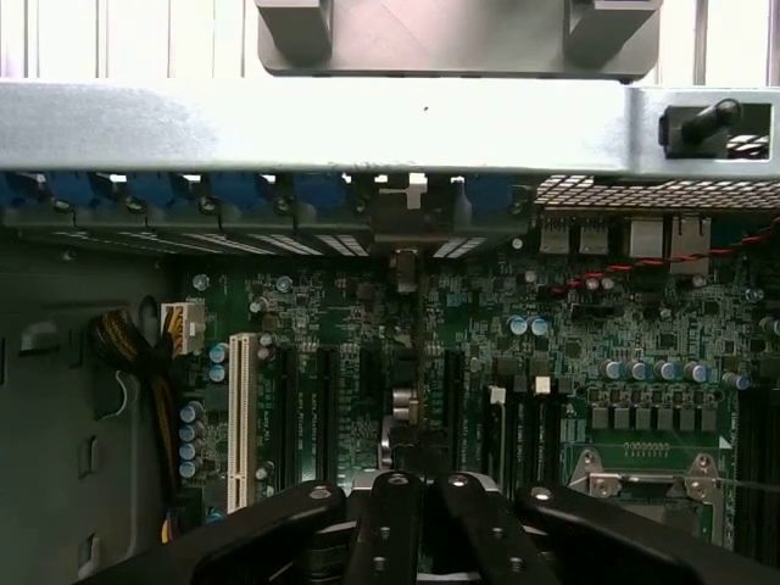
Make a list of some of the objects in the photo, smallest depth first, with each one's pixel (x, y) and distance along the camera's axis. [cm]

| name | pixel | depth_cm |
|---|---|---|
| black cable bundle | [113, 336] | 17.2 |
| white power connector | [193, 327] | 21.9 |
| white pci slot | [243, 347] | 22.5 |
| green computer motherboard | [513, 366] | 23.1 |

